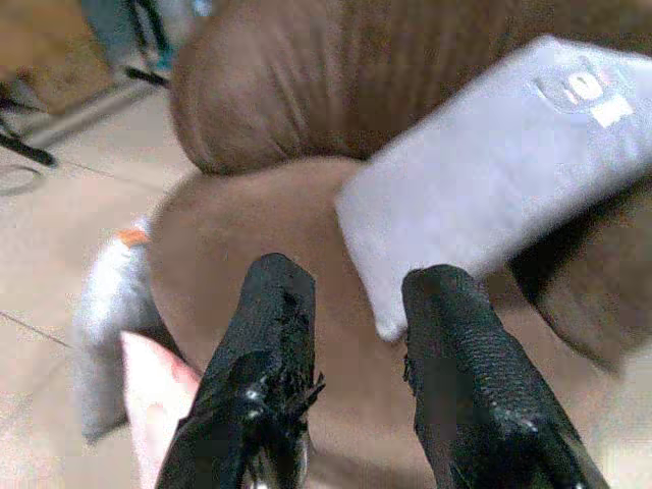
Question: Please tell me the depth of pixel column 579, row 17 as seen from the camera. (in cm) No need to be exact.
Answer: 57

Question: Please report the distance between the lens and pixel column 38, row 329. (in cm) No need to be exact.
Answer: 101

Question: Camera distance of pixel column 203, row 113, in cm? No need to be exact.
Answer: 72

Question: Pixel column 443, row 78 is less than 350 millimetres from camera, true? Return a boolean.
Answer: False

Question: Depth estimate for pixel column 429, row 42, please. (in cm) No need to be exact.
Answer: 68

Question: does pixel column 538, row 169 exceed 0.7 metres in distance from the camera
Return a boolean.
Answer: False

